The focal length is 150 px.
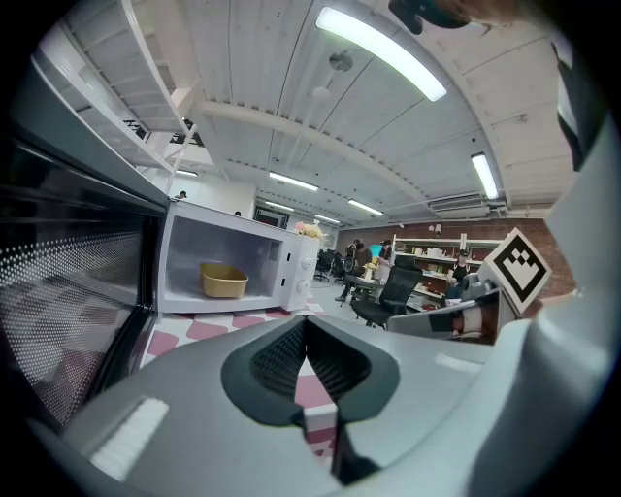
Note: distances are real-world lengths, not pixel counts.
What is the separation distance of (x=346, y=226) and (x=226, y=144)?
4.294 meters

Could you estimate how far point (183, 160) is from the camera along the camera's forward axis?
117.31 inches

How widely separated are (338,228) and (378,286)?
3356 millimetres

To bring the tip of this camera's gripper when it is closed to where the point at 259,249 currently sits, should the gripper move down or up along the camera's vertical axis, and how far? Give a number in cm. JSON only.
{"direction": "up", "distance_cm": 4.0}

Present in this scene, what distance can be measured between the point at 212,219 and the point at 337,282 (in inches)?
193.36

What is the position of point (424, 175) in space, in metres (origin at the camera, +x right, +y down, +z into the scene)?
(2.346, -1.418, 2.284)

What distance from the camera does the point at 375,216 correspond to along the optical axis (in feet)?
14.878

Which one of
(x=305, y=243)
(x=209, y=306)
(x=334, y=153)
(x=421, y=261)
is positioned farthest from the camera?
(x=421, y=261)

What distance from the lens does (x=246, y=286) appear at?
0.453 metres

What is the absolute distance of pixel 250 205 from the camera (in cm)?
414.3

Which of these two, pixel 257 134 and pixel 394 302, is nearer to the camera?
pixel 394 302

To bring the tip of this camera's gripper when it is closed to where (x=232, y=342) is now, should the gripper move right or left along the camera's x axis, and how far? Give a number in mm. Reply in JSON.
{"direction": "left", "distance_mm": 44}

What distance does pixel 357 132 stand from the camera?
1870mm

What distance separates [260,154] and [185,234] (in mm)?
3398

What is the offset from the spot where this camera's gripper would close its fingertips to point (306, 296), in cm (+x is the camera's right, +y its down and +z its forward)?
(-1.0, 11.2, 35.4)

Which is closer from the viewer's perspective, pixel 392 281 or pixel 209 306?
pixel 209 306

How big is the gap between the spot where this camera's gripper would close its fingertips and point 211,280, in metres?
0.285

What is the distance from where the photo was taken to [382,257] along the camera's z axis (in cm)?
274.6

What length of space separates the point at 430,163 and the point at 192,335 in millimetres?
3374

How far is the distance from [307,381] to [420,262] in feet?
14.501

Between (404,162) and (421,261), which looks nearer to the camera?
(404,162)

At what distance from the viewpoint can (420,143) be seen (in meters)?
1.614

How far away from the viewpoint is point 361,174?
2978 millimetres

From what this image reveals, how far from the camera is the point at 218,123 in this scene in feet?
6.576

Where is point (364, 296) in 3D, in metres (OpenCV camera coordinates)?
(0.767, 0.674, 1.819)

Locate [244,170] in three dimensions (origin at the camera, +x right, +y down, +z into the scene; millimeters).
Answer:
(-1792, -2170, 3722)

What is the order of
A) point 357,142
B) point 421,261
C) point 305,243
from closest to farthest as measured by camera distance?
point 305,243 < point 357,142 < point 421,261
